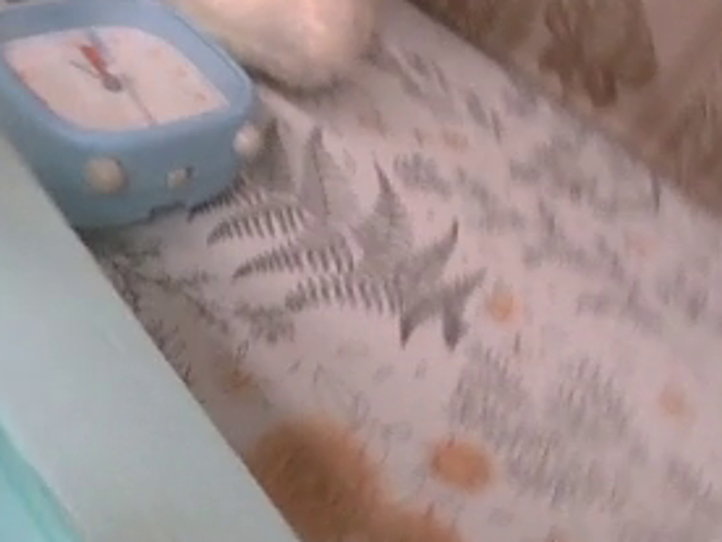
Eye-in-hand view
Range to pixel (239, 388)? Roughly is fine. 34 cm.
Distance from camera to pixel (189, 276): does it exceed 90 cm? Reply YES or NO. NO.
How far does pixel (519, 524) lie from the point of view of this shot? Roughly is fine. It's about 35 cm away.
Give me the depth of pixel (262, 37). Roughly is fine. Somewhere near 39 cm.
Would pixel (605, 383) be farther from the viewpoint than pixel (715, 14)? Reply YES or NO. NO.
What's the range from the camera to pixel (11, 422)? Roughly is fine. It's about 19 cm away.
Estimate how far pixel (239, 388) lies from pixel (605, 383) in the physical scene. Roughly is fine. I get 15 cm.
